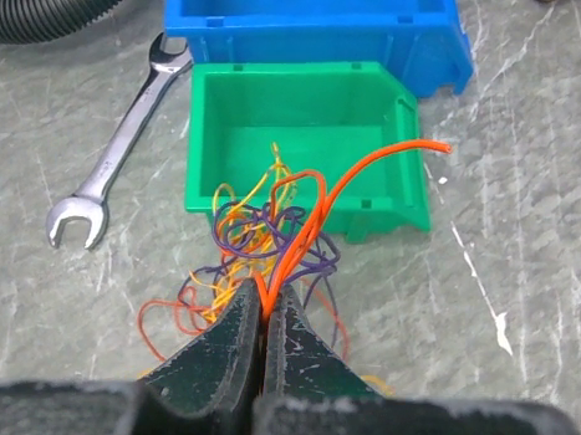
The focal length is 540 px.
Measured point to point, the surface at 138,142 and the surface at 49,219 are 0.099 m apart.
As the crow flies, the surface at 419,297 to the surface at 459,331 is 0.039 m.
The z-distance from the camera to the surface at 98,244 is 0.438 m.
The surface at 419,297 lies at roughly 0.423 m from the camera.
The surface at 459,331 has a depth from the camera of 0.413 m.
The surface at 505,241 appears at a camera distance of 0.440 m.
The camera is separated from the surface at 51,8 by 0.442 m.
